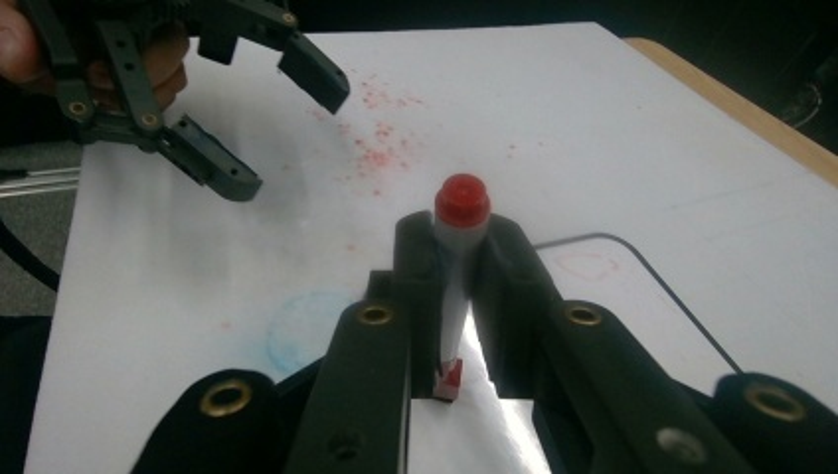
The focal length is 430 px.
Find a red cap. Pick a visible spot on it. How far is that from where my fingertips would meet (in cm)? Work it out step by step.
Where the fingertips would meet: pixel (452, 261), depth ≈ 11.2 cm
Red cap: pixel (461, 196), depth ≈ 8.8 cm
Ahead = object depth - fingertip depth = 8.8 - 11.2 = -2.4 cm
Right of the fingertips ≈ 0.0 cm
Down from the fingertips ≈ -1.5 cm
Total distance = √(ahead² + right² + down²) = √((-2.4)² + 0.0² + (-1.5)²) = 2.8 cm
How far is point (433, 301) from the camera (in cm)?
7.9
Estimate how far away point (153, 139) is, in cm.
17.1
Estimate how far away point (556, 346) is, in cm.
6.8
